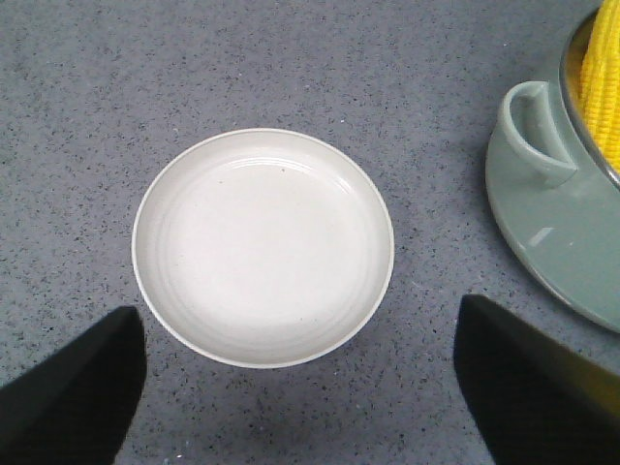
Query: To look directly at the corn, should a person sharing the camera's viewpoint turn right or left?
A: right
B: left
Result: A
Query: Would turning the camera left swing it toward or away from the corn?
A: toward
B: away from
Result: B
